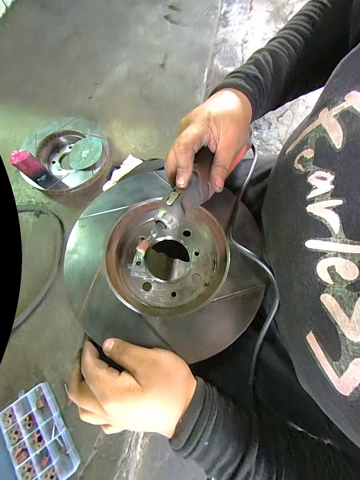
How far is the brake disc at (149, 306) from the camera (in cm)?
26.9
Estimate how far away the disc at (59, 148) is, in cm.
57.7
